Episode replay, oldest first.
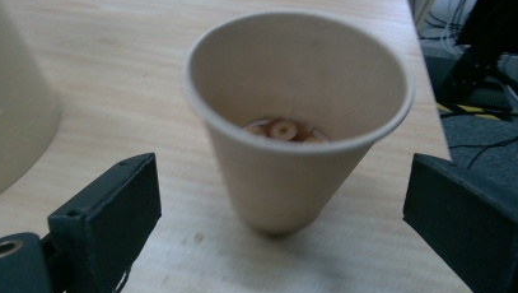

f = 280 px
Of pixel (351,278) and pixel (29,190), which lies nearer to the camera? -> Pixel (351,278)
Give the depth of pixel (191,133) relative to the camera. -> 178mm
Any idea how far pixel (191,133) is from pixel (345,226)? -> 107mm
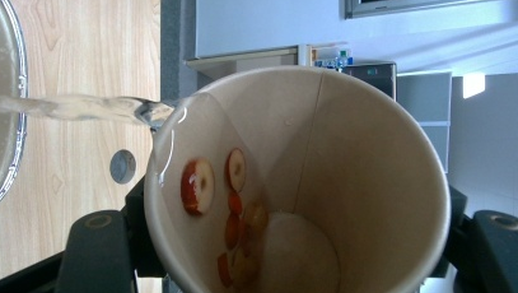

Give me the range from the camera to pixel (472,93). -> 1988mm
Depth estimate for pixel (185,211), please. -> 85mm
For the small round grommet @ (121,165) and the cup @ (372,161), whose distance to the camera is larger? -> The small round grommet
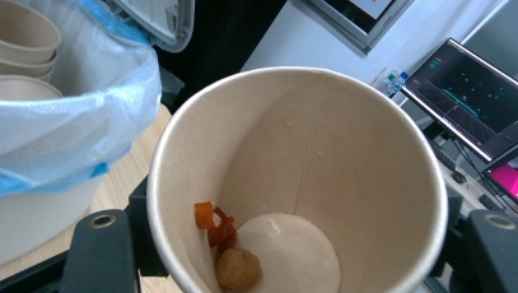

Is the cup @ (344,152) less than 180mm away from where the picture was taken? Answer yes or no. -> Yes
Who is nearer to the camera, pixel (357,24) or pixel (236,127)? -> Pixel (236,127)
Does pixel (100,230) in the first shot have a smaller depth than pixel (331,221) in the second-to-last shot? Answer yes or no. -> Yes
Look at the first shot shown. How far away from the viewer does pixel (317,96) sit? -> 138mm
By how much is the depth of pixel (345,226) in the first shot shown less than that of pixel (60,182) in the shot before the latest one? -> 162mm
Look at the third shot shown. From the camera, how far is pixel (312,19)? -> 1484mm
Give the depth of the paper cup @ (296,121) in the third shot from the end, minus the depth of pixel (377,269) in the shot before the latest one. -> 65mm
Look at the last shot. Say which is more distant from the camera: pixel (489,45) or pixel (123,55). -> Pixel (489,45)
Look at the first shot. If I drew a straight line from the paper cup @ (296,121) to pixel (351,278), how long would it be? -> 81mm
